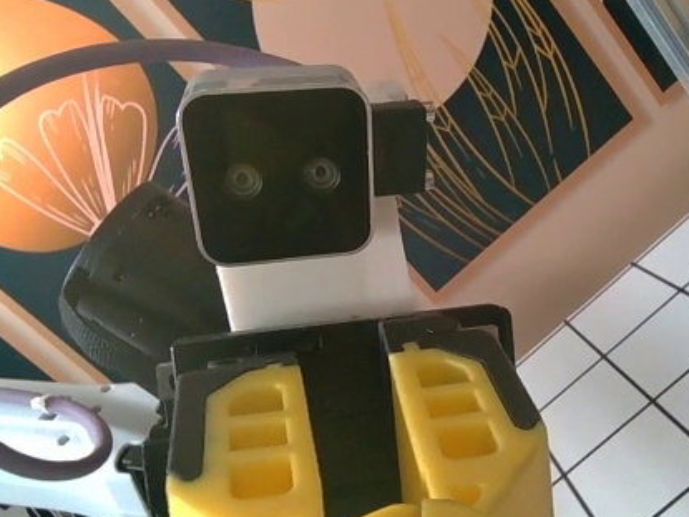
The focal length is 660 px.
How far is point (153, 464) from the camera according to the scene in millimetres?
163

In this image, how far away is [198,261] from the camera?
23.8 cm

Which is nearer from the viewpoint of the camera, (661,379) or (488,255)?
(661,379)

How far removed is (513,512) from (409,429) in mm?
26

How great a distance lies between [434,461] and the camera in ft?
0.366

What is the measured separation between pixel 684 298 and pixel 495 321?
0.511m

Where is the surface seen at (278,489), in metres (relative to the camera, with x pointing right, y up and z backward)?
(-0.012, -0.040, -0.114)

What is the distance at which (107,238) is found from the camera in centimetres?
23.0

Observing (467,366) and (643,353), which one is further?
(643,353)

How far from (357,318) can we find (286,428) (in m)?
0.053

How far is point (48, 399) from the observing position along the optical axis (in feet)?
1.087

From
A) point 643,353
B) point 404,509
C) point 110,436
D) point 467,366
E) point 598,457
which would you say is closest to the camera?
point 404,509

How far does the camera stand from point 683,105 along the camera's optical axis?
0.740 m

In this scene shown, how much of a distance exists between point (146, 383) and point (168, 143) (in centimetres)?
50.5

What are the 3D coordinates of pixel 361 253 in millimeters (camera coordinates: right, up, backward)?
(5, 1, -171)

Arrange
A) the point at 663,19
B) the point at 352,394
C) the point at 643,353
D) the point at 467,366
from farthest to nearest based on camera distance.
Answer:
1. the point at 663,19
2. the point at 643,353
3. the point at 352,394
4. the point at 467,366

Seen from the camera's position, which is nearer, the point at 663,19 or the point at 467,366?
the point at 467,366

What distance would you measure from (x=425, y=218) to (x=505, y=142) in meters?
0.126

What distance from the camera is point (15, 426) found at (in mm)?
326

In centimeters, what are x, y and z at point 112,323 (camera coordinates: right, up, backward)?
(-8.0, -2.3, -23.5)

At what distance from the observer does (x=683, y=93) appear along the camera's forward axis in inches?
29.01

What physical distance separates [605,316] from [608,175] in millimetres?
179

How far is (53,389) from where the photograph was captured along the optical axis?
0.348m
